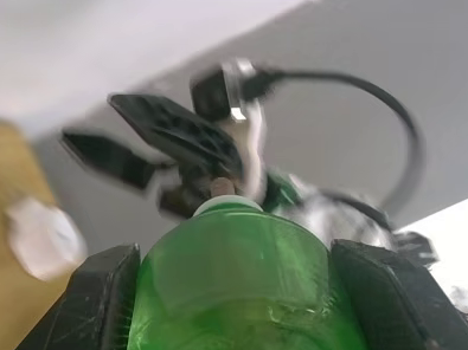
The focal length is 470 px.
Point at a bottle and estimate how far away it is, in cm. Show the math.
Position in the image: (239, 347)
Endpoints: (132, 311), (364, 348)
Size in pixels = √((364 - 132)² + (348 - 311)²) = 235 px
Physical size ≈ 4.2 cm
Distance = focal length × physical size / size in pixels = 470 × 4.2 / 235 = 8.4 cm
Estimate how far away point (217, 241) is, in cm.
8.9
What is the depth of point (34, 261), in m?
0.445
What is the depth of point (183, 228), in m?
0.098
